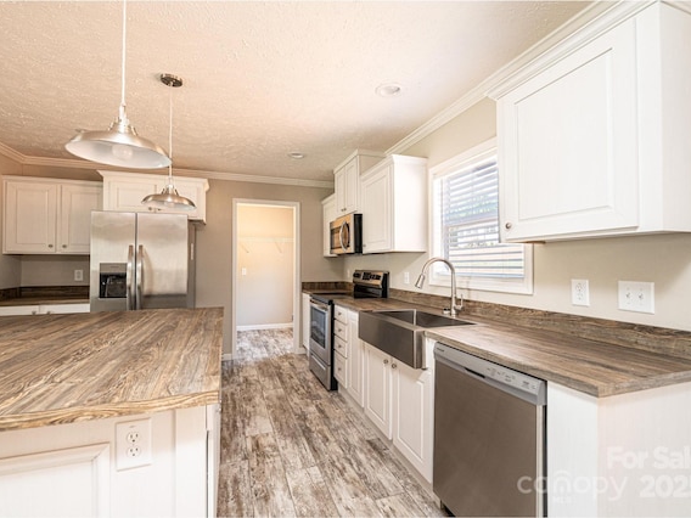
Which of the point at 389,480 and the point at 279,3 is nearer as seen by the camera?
the point at 279,3

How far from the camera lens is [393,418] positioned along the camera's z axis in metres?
2.11

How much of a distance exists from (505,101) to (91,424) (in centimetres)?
203

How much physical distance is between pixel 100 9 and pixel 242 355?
12.6 feet

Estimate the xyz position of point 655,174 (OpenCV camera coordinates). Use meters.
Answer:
(1.00, -0.27, 1.08)

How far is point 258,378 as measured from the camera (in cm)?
357

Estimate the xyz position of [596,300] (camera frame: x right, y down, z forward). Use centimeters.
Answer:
(116, 19, 154)

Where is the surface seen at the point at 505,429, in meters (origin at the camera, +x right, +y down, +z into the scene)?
(0.59, 0.63, 1.23)

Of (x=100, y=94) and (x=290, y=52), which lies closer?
(x=290, y=52)

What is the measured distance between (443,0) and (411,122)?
1.28 metres

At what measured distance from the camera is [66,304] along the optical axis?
10.4 feet

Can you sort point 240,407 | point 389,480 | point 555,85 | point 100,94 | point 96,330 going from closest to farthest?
point 555,85
point 96,330
point 389,480
point 100,94
point 240,407

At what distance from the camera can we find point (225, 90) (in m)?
2.22

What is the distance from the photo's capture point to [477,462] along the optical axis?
1370mm

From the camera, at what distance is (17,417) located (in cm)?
71

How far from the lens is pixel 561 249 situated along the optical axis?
1.71 meters

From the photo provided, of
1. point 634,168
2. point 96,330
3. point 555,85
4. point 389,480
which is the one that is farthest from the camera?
point 389,480

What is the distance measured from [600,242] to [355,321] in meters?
1.67

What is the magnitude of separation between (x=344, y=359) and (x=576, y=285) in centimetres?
189

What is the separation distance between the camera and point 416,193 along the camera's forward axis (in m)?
2.78

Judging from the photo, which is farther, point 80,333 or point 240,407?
point 240,407

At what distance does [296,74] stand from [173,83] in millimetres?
807

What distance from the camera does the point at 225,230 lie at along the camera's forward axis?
4288 millimetres
